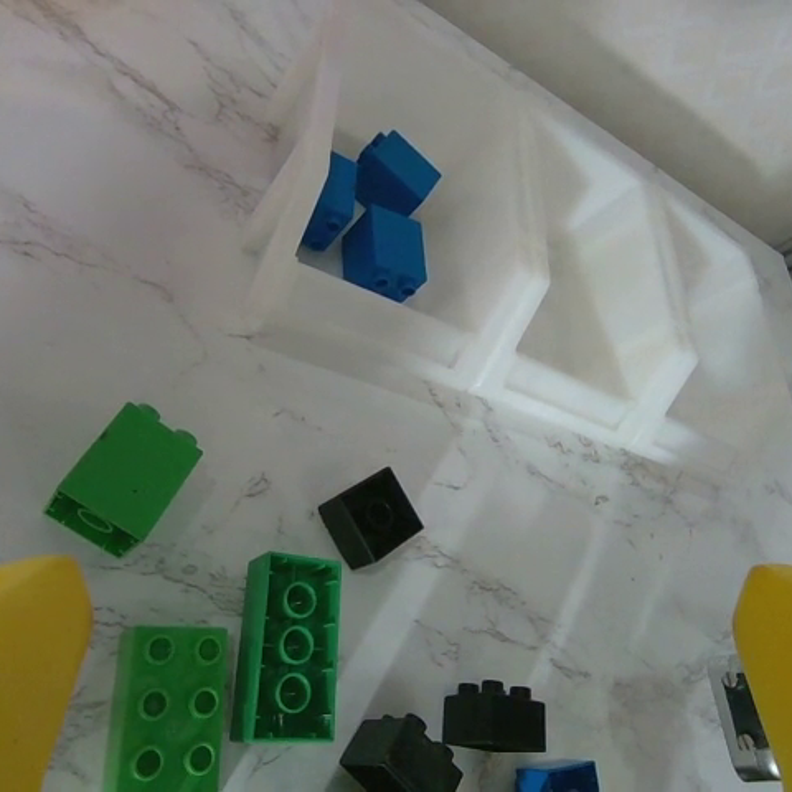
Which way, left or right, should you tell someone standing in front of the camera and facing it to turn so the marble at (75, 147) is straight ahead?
right
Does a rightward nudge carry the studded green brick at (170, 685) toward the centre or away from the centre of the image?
toward the centre
